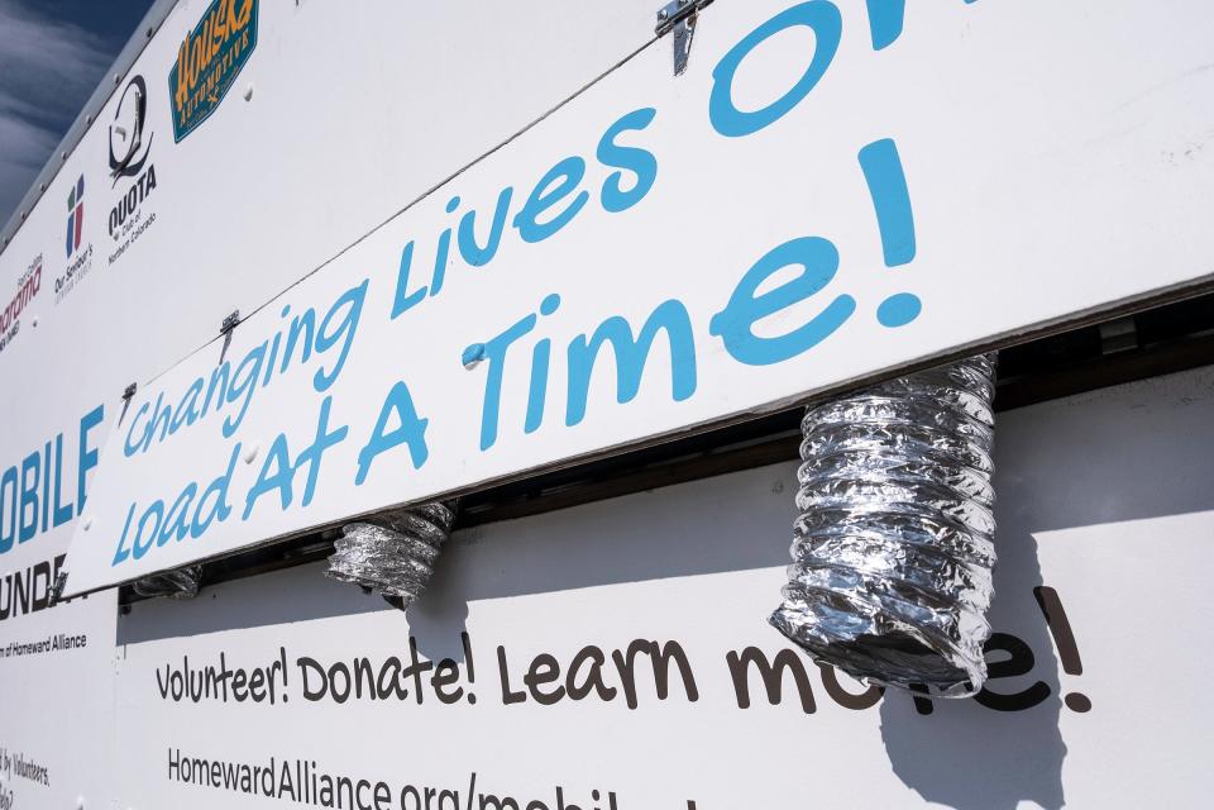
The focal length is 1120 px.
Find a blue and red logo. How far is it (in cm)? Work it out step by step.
Location: (75, 215)
Opposite edges: (70, 257), (81, 175)
Apparent span = sqrt((81 - 70)^2 + (257 - 175)^2) = 83 px
Physical span: about 14.6 cm
Depth = focal length * physical span / apparent span = 1120 * 14.6 / 83 = 197.0 cm
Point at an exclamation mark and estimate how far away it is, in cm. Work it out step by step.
Location: (890, 224)
Opposite edges: (880, 141), (903, 325)
Apparent span = sqrt((903 - 880)^2 + (325 - 141)^2) = 185 px
Physical span: about 10.0 cm
Depth = focal length * physical span / apparent span = 1120 * 10.0 / 185 = 60.5 cm
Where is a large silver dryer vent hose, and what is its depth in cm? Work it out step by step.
Location: (897, 532)
Opposite edges: (884, 684), (914, 375)
Apparent span = sqrt((914 - 884)^2 + (684 - 375)^2) = 310 px
Physical span: about 15.5 cm
Depth = focal length * physical span / apparent span = 1120 * 15.5 / 310 = 56.0 cm
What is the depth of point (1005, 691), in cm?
59.9
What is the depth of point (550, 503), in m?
0.844
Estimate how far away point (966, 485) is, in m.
0.563
